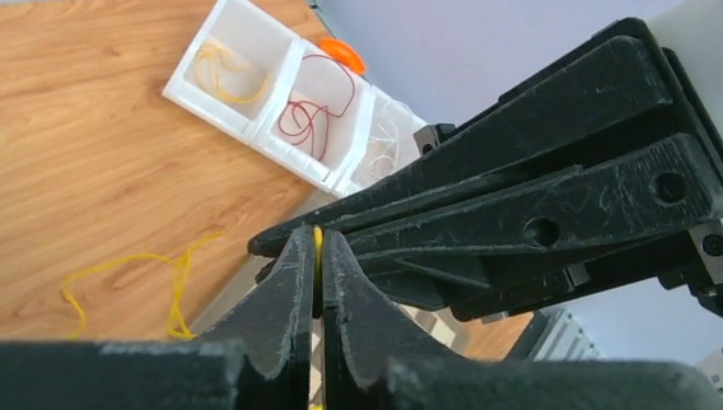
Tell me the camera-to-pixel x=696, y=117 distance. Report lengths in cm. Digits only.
14.6

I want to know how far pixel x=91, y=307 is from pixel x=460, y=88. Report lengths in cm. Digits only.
66.8

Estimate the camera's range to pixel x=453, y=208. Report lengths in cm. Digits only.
15.9

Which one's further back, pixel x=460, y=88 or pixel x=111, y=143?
pixel x=460, y=88

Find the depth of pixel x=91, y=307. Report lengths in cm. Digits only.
49.7

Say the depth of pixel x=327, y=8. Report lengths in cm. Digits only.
101.6

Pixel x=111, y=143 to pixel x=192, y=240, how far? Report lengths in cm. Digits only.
13.9

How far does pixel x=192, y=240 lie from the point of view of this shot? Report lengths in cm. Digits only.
59.5

